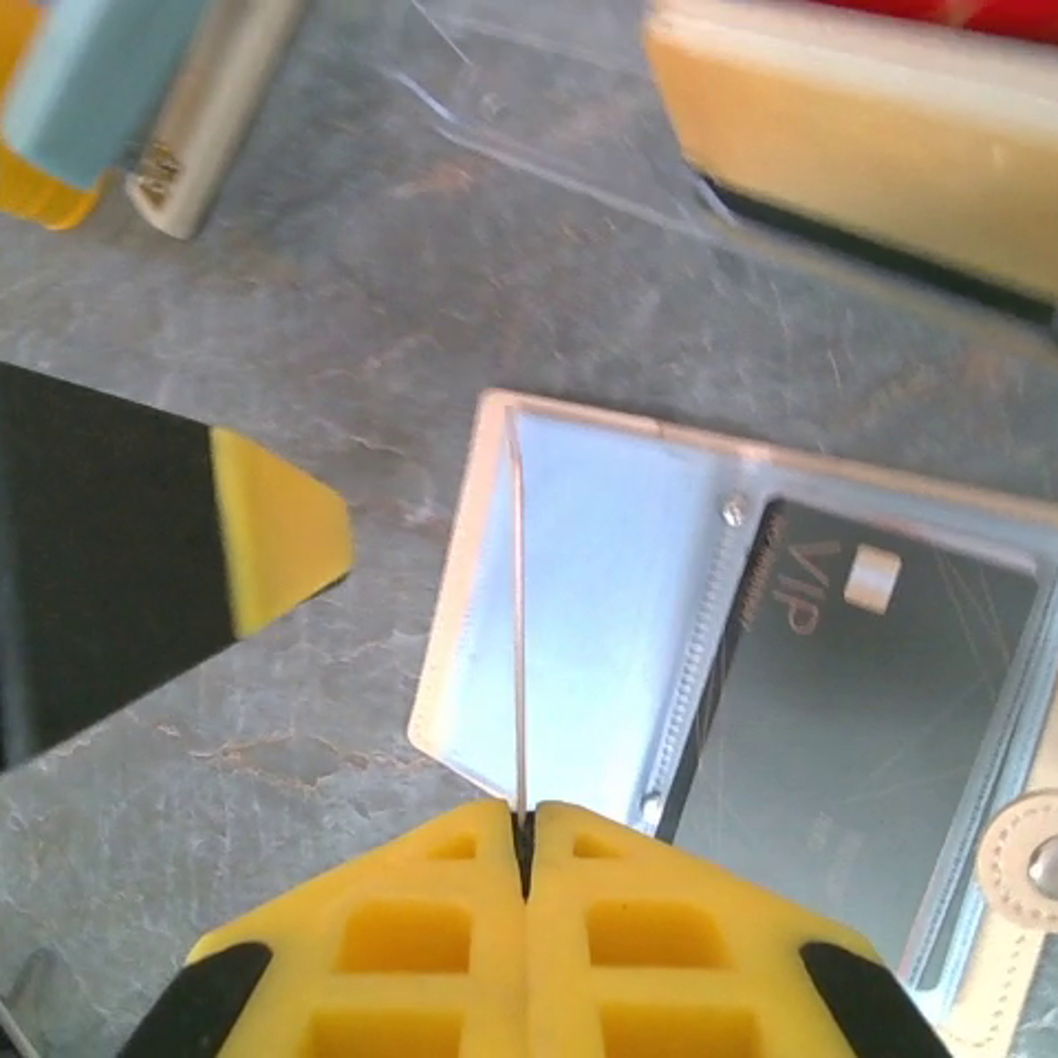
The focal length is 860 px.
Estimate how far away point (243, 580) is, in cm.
14.0
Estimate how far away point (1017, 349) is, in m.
0.164
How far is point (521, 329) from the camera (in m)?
0.238
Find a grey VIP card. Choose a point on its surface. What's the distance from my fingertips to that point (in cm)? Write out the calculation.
Where the fingertips would meet: pixel (534, 846), depth: about 9.3 cm
Grey VIP card: pixel (871, 638), depth: about 16.9 cm
Forward = object depth - fingertip depth = 16.9 - 9.3 = 7.6 cm
Right of the fingertips: about 6.7 cm
Down from the fingertips: about -1.2 cm
Total distance = sqrt(forward^2 + right^2 + down^2) = sqrt(7.6^2 + 6.7^2 + (-1.2)^2) = 10.2 cm
